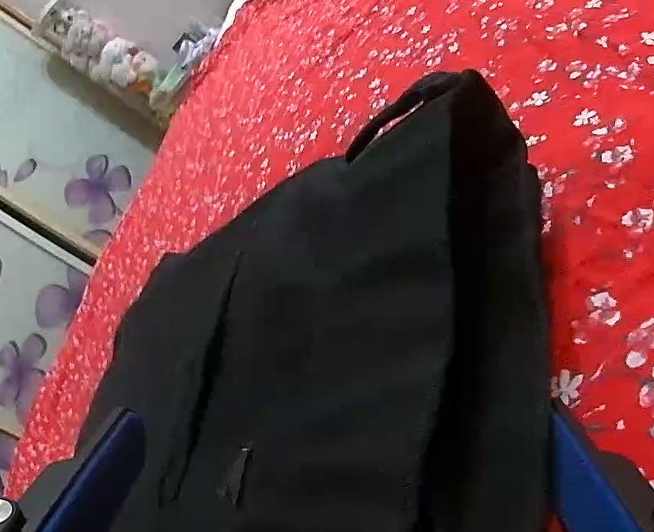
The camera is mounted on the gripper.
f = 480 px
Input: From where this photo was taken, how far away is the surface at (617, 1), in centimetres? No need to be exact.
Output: Roughly 18cm.
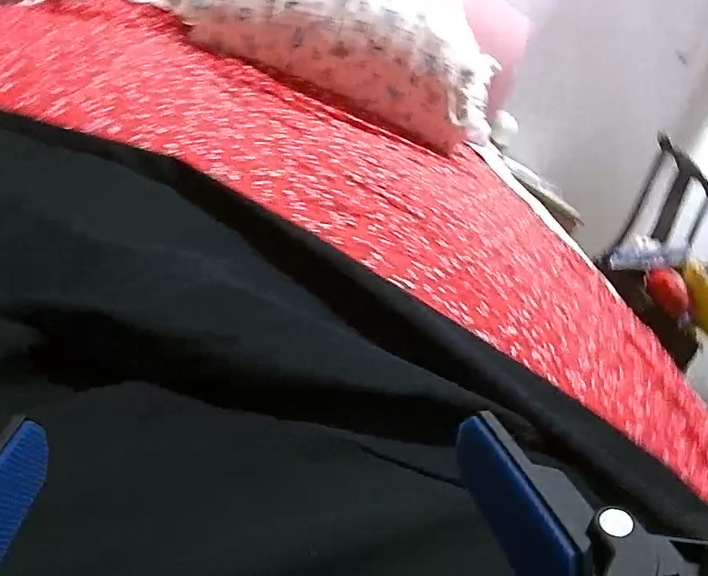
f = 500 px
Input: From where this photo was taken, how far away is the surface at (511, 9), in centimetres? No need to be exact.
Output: Roughly 169cm.
